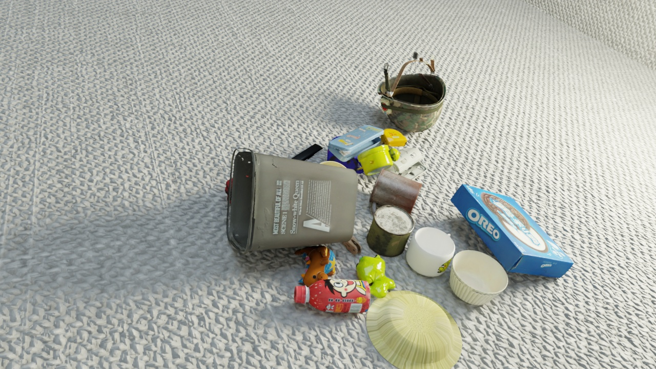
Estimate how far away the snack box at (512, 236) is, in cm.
108.5
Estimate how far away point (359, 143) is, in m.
1.18
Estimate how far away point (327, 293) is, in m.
0.85
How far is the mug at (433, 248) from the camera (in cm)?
101.9
